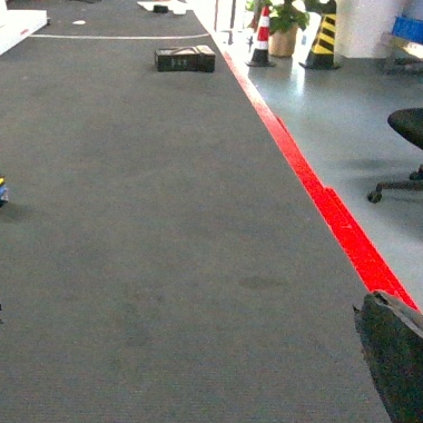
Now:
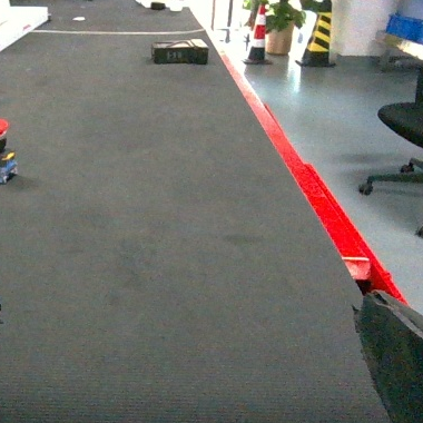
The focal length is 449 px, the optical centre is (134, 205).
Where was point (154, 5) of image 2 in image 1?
[156, 7]
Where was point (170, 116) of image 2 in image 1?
[176, 131]
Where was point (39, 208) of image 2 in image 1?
[31, 243]
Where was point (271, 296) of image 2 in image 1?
[298, 358]
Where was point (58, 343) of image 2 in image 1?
out of view
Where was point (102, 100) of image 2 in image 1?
[103, 113]
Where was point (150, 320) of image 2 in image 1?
[158, 391]
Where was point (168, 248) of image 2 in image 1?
[177, 294]
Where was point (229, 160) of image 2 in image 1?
[242, 183]
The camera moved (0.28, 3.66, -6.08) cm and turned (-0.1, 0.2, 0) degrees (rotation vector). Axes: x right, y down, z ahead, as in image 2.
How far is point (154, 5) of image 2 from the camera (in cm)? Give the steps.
In image 1: (156, 7)
Lens distortion: small
Corrected for the turn = (156, 7) rotated by (0.1, -0.2, 0) degrees = (154, 6)
Shift in y = 6 − 5 = 1 px, too small to triangulate
Depth by eye ≈ 196.6 cm
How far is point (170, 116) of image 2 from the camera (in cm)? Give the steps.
In image 1: (176, 131)
Lens distortion: small
Corrected for the turn = (176, 131) rotated by (0.1, -0.2, 0) degrees = (174, 130)
Shift in y = 130 − 116 = 14 px
Pixels from centre = 130 − 205 = -75 px
Depth = (focal length × move down − pixels from centre × move ahead) ÷ shift = (449 × 3.66 − (-75) × (-6.08)) ÷ 14 = (1643.34 − 456) ÷ 14 = 1187.34 ÷ 14 = 84.8 cm
